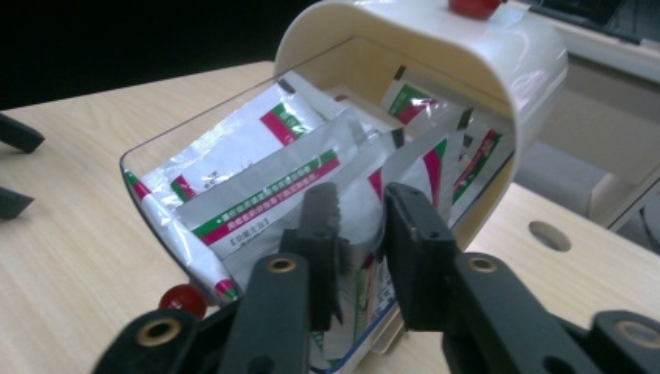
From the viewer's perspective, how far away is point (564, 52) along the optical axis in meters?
0.21

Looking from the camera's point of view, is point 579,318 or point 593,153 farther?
point 593,153

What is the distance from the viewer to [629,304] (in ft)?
1.10

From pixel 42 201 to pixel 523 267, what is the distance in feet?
1.48

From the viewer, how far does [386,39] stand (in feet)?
0.65

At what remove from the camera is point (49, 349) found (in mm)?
203

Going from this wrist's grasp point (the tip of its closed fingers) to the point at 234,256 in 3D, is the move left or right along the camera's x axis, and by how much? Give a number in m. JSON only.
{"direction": "left", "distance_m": 0.039}

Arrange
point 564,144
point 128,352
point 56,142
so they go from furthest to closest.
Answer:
point 564,144 > point 56,142 > point 128,352

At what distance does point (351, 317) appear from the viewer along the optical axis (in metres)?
0.11

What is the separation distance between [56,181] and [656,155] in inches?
68.06

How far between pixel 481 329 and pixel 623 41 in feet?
5.72

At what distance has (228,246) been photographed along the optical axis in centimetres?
10.9

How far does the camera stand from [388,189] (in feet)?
0.32

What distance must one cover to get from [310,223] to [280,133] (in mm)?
84

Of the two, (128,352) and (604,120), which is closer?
(128,352)

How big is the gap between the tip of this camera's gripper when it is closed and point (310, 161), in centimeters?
2.5

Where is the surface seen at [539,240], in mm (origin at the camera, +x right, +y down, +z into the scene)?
(242, 62, 387)

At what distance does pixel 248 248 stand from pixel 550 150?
7.974 feet

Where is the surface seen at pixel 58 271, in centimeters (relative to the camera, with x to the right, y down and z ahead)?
(-19.4, 6.1, 24.1)

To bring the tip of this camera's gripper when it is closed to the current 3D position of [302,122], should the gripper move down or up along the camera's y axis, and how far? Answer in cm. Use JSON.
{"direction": "up", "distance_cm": 3.6}

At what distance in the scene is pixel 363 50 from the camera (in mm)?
207

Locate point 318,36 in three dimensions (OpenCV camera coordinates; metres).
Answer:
(-0.006, -0.078, 0.175)

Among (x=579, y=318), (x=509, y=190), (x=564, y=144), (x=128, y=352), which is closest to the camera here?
(x=128, y=352)

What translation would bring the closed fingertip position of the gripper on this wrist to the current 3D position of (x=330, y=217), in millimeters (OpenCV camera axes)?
(-9, 1, -31)

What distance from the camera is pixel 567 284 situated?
340mm

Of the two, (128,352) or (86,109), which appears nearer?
(128,352)

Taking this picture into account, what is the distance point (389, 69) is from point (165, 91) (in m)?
0.38
